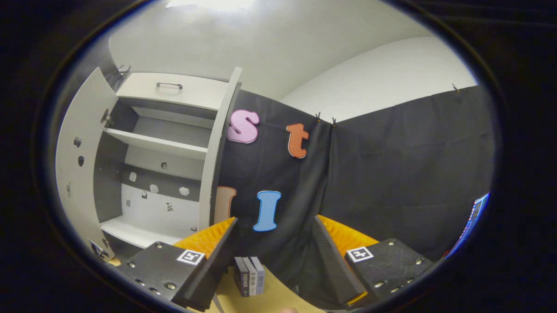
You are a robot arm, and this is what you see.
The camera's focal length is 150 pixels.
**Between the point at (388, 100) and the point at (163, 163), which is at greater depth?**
The point at (388, 100)

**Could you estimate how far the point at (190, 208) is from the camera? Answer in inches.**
About 24.6 inches

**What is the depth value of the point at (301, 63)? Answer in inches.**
About 52.6 inches

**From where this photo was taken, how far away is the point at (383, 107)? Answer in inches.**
About 32.5 inches

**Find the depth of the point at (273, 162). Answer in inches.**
About 35.3 inches

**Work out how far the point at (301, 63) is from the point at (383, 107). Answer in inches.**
About 42.0 inches

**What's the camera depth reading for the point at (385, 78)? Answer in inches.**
About 31.6 inches

